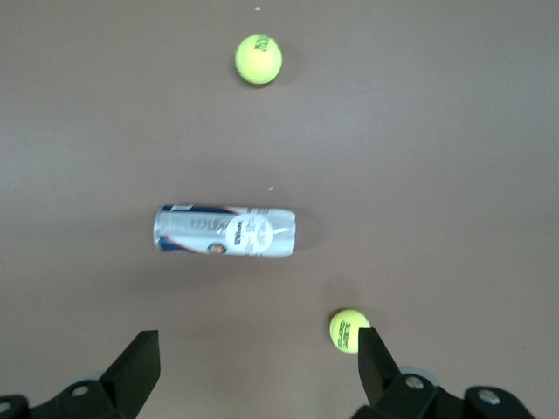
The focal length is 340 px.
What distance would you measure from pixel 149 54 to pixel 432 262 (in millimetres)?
585

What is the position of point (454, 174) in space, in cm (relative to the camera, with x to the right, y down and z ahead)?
(29.2, -6.2, 56.7)

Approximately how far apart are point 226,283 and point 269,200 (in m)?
0.16

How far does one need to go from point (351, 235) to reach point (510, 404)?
1.616ft

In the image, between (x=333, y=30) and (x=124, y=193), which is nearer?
(x=333, y=30)

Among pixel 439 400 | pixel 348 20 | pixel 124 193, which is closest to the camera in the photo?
pixel 439 400

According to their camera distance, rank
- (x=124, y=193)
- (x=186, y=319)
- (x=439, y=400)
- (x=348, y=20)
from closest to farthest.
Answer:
1. (x=439, y=400)
2. (x=348, y=20)
3. (x=124, y=193)
4. (x=186, y=319)

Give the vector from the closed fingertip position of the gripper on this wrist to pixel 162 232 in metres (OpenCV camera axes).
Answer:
(-0.167, -0.027, 0.337)

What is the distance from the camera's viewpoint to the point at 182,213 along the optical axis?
0.51m

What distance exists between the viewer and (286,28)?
0.53m

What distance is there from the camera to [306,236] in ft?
1.90

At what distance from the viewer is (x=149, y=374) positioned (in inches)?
5.55

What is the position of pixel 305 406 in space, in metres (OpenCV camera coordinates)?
(0.045, 0.368, 0.632)

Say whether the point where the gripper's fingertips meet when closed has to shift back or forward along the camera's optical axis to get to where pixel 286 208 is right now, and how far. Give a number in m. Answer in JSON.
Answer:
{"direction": "forward", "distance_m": 0.408}

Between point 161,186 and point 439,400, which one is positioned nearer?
point 439,400

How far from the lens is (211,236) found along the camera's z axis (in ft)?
1.66

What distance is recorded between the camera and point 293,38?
0.53 m

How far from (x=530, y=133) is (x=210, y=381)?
0.71 metres

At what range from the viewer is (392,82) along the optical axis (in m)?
0.54

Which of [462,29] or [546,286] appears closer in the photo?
[462,29]

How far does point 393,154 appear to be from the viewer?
0.56 meters

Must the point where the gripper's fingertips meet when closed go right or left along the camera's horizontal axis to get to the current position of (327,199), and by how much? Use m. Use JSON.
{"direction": "right", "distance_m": 0.087}

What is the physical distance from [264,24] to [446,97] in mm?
316

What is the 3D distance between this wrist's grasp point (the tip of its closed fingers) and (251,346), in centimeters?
48.6

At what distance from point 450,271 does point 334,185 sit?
0.26m

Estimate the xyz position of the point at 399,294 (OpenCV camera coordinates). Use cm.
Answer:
(21.0, 14.9, 59.9)

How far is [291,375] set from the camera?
62.1cm
